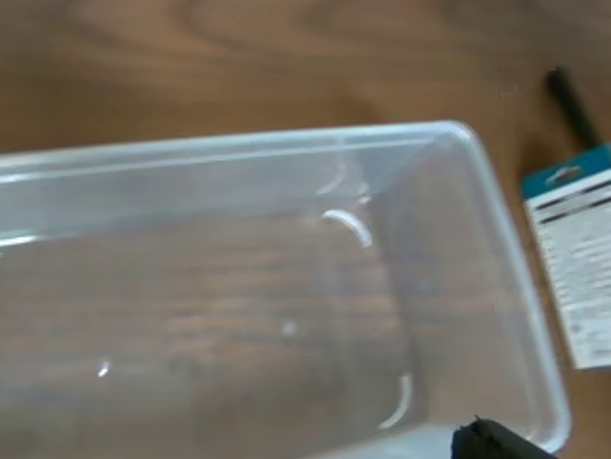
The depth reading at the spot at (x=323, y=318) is 0.415 m.
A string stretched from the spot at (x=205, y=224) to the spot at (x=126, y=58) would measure 0.125 m.
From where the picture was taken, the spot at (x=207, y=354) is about 0.371 m away.
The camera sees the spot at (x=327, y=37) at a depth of 0.488 m.
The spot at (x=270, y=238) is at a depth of 0.414 m.
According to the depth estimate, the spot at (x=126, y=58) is 0.404 m from the camera.
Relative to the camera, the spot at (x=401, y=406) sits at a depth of 0.424 m.
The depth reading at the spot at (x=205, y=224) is 0.395 m.
